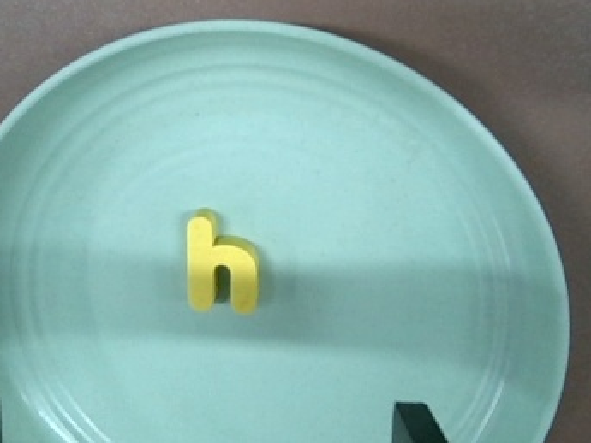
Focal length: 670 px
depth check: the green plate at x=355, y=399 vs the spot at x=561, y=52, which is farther The green plate at x=355, y=399.
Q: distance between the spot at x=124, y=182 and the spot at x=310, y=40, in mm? 83 mm.
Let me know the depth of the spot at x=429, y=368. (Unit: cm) 23.3 cm.
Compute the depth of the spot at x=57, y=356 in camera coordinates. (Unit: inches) 9.5 in.
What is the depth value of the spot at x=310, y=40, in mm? 182 mm.
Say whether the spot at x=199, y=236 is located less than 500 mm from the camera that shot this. Yes.
